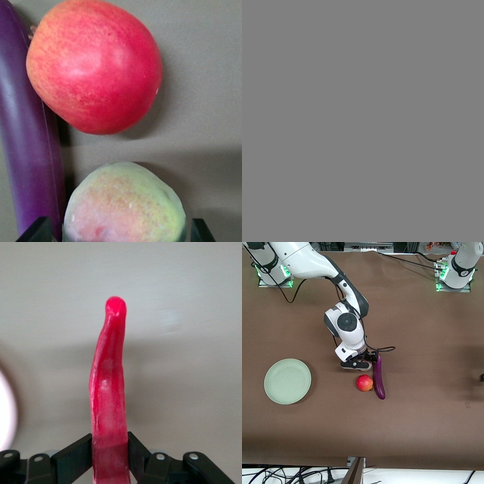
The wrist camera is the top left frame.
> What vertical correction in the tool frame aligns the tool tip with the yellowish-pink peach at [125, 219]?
Up 21 mm.
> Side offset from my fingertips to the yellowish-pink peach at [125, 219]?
Right 3 mm.
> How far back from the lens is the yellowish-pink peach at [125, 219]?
124 mm.
